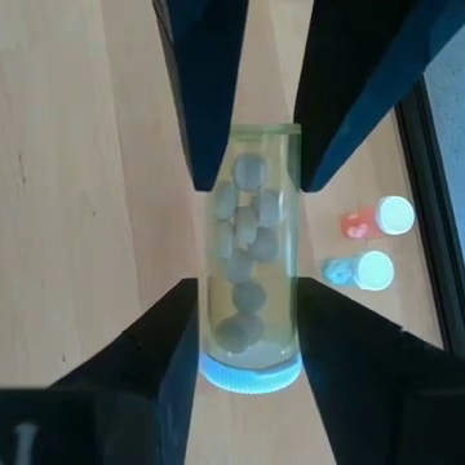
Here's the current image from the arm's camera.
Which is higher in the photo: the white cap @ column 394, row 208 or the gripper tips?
the white cap @ column 394, row 208

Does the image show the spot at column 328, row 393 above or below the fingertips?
below

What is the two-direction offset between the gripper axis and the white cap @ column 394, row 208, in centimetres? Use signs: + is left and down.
(-12.3, 3.3)

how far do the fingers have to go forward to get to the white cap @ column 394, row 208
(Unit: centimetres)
18.5

